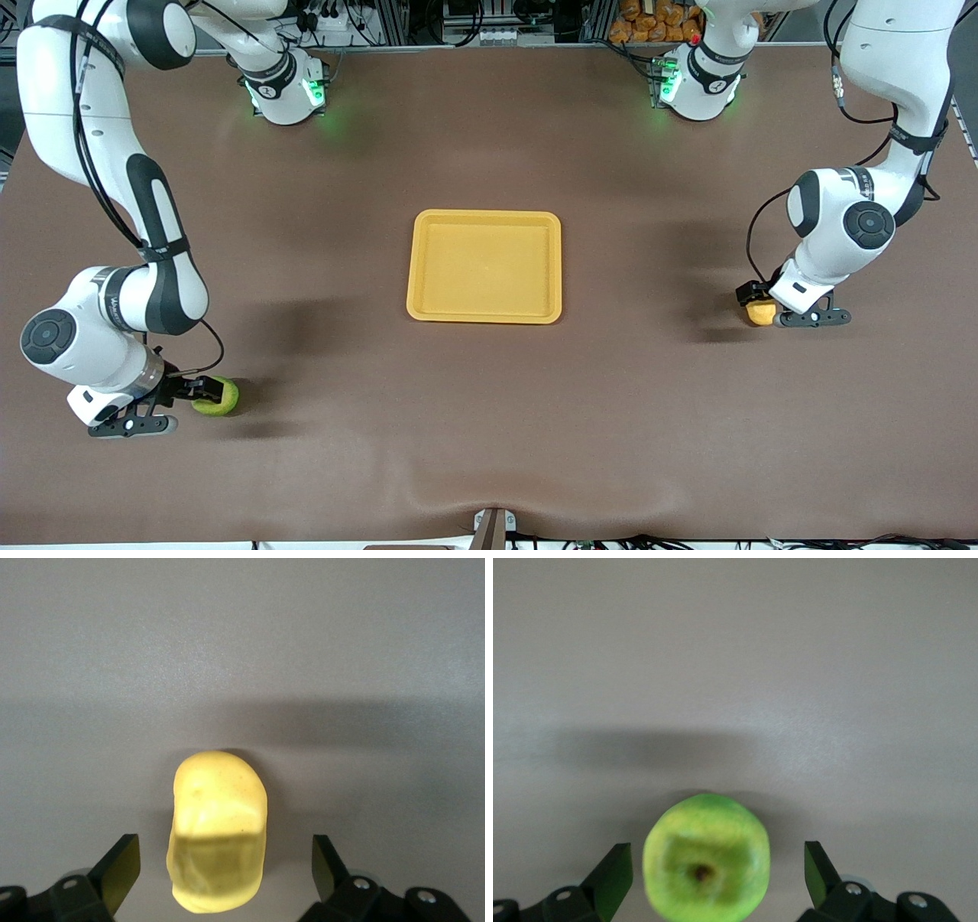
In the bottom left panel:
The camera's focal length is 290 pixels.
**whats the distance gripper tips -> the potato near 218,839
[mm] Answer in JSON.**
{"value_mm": 24}

